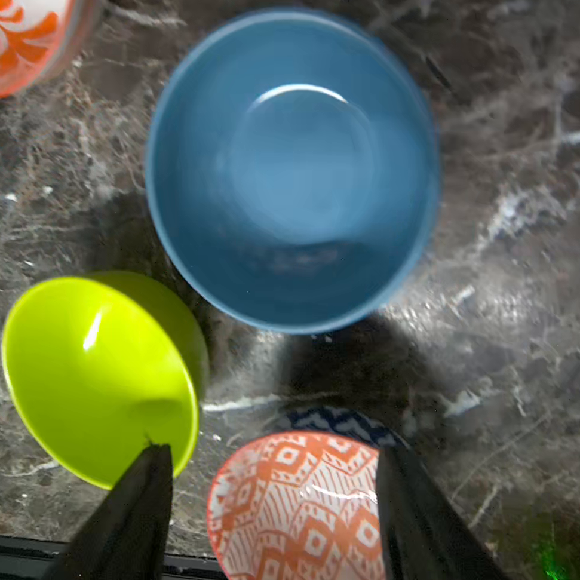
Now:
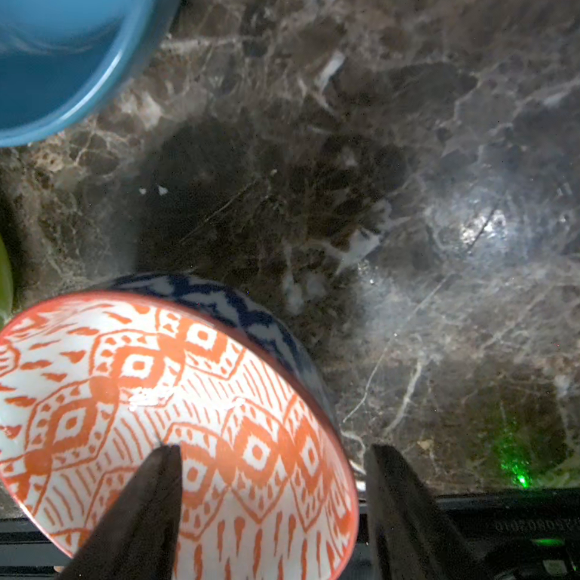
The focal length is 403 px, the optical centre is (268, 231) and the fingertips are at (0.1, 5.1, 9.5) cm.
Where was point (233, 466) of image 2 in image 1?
[348, 541]
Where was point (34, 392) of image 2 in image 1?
[236, 472]
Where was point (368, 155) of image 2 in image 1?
[481, 348]
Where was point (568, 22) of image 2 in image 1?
out of view
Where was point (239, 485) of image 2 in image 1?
[352, 556]
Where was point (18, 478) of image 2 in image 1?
[217, 531]
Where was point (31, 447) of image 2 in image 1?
[226, 510]
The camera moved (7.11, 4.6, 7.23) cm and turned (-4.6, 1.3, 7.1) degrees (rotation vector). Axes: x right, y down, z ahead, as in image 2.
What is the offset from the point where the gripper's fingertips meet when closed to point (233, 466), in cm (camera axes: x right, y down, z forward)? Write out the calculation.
In image 1: (348, 541)
Lens distortion: small
With the camera's turn undone = (348, 541) rotated by (4.6, -1.3, -7.1) degrees = (368, 480)
Disparity in x = 368 - 233 = 135 px
Pixels from centre = 368 - 268 = 100 px
Depth = (focal length * move right - pixels from centre * move ahead) / disparity = (403 * 7.11 - 100 * 7.23) / 135 = (2865.33 - 723) / 135 = 2142.33 / 135 = 15.9 cm
Right of the camera ≈ -1.3 cm
Down from the camera ≈ 8.6 cm
From the fingertips = (right, down, depth) - fingertips = (-1.3, 8.6, 15.9) - (0.1, 5.1, 9.5) = (-1.4, 3.5, 6.4) cm
Between the fingers? no
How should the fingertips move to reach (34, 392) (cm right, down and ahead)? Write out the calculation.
In image 1: (236, 472)
Lens distortion: small
With the camera's turn undone = (236, 472) rotated by (4.6, -1.3, -7.1) degrees = (255, 433)
Disparity in x = 255 - 34 = 221 px
Pixels from centre = 255 - 268 = -13 px
Depth = (focal length * move right - pixels from centre * move ahead) / disparity = (403 * 7.11 - (-13) * 7.23) / 221 = (2865.33 - (-93.99)) / 221 = 2959.32 / 221 = 13.4 cm
Right of the camera ≈ -7.8 cm
Down from the camera ≈ 5.0 cm
From the fingertips = (right, down, depth) - fingertips = (-7.8, 5.0, 13.4) - (0.1, 5.1, 9.5) = (-7.9, -0.1, 3.9) cm
Between the fingers? no
